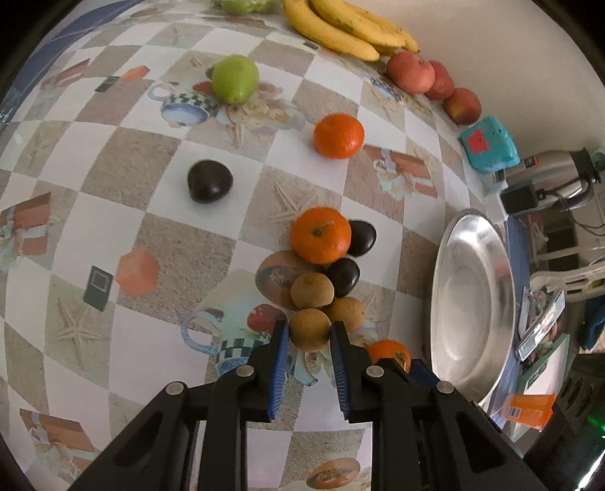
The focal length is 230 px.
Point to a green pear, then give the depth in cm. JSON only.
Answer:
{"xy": [235, 79], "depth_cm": 12.5}

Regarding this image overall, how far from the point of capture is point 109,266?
10.7 centimetres

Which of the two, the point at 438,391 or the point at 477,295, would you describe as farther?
the point at 477,295

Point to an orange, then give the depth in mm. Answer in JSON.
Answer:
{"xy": [320, 235], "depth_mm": 134}

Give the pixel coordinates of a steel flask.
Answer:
(548, 177)

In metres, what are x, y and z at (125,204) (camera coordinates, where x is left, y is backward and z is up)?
(0.120, -0.116, 0.041)

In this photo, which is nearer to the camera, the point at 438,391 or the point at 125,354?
the point at 438,391

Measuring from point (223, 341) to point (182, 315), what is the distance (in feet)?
0.099

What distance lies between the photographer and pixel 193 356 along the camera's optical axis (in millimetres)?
121

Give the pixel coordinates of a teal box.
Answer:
[489, 143]

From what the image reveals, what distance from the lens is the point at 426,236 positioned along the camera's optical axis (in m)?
0.211

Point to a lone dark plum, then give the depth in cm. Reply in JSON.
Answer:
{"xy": [210, 181], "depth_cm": 12.1}

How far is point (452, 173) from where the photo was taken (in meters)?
0.253

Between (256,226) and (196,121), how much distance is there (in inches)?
4.03

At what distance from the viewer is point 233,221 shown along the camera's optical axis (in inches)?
5.66

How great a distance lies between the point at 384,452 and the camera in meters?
0.043

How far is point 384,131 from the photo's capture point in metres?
0.211

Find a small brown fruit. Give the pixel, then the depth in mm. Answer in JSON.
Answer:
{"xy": [310, 328], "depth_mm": 123}

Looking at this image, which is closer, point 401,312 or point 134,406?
point 134,406

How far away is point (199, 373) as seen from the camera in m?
0.121

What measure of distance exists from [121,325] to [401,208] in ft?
0.796

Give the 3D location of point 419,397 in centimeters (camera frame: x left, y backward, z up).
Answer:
(-4.1, -6.6, -4.7)

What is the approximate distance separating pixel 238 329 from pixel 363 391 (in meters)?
0.089
